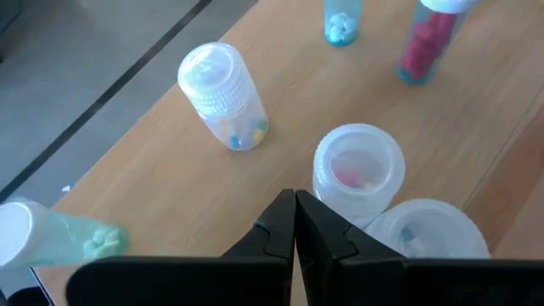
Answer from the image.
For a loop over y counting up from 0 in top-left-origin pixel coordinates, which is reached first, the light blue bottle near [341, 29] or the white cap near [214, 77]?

the light blue bottle

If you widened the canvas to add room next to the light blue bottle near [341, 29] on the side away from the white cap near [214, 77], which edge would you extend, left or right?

right

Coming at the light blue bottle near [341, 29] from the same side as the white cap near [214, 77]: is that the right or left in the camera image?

left

